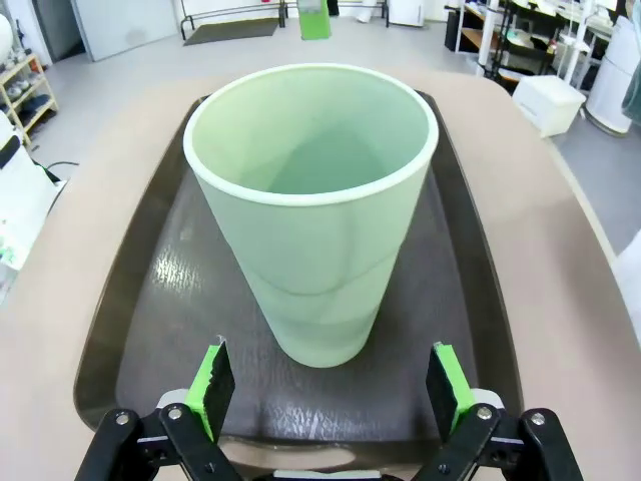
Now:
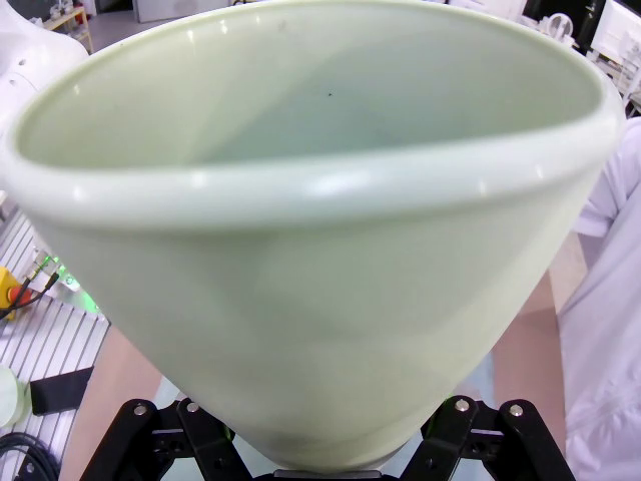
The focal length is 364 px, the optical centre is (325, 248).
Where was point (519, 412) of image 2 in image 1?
on the gripper
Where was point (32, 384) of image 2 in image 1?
out of view
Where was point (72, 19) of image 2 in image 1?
[26, 67]
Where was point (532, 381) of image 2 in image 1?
[550, 227]
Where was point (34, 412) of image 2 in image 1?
out of view
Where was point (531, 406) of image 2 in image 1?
on the gripper
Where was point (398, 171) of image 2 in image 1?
moved
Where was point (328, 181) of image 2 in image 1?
moved
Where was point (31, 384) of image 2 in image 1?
out of view
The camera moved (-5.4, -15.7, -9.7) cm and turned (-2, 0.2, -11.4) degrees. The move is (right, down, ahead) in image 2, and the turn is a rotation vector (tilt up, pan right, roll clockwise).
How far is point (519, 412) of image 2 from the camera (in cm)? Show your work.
Match in image 1: it moves with the camera, so can't triangulate
Depth ≈ 8.6 cm
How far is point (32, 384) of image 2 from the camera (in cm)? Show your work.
Match in image 1: out of view, so can't triangulate
Depth ≈ 43.5 cm
